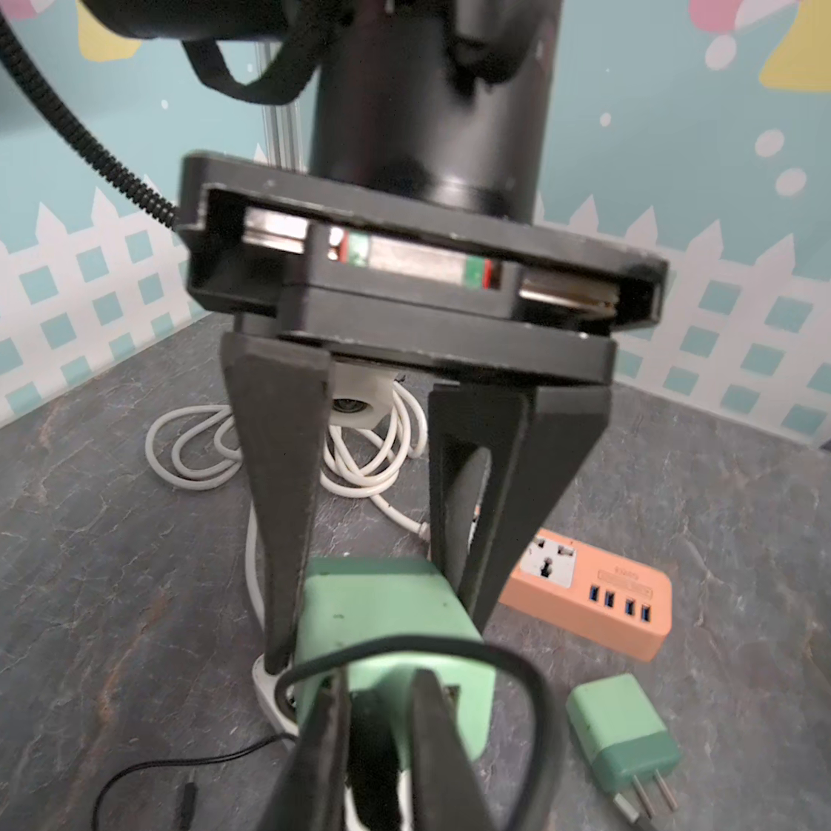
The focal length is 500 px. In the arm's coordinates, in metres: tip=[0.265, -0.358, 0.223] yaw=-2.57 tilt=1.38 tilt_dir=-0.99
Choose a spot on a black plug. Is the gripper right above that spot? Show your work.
Black plug: pixel (374, 738)
Where the gripper would land: (371, 712)
Gap right in the picture ≈ 0.000 m
Gap up in the picture ≈ -0.007 m
Picture right, in the arm's axes = (cos(yaw), sin(yaw)) = (cos(-2.57), sin(-2.57)) = (-0.841, -0.541)
Picture up, in the arm's axes = (-sin(yaw), cos(yaw)) = (0.541, -0.841)
Move = gap right * picture right + gap up * picture up = 0.000 * (-0.841, -0.541) + (-0.007) * (0.541, -0.841) = (-0.004, 0.006) m
New position = tip + move = (0.265, -0.358) + (-0.004, 0.006) = (0.261, -0.352) m
Distance to move = sqrt((-0.004)^2 + 0.006^2) = 0.007 m
Lined up (within 0.02 m)? 0.007 < 0.02, so yes
